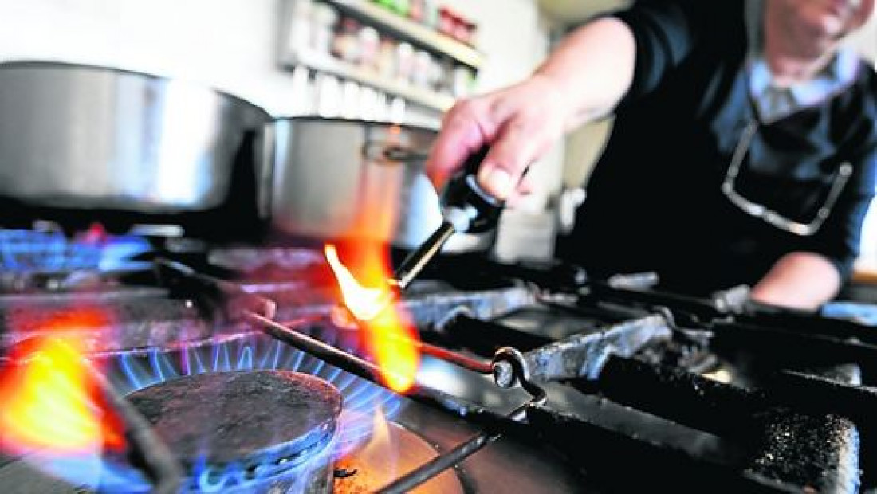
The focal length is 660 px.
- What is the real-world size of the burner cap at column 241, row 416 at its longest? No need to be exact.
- Roughly 10 centimetres at its longest.
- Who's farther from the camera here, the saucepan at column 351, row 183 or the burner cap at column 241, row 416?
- The saucepan is more distant.
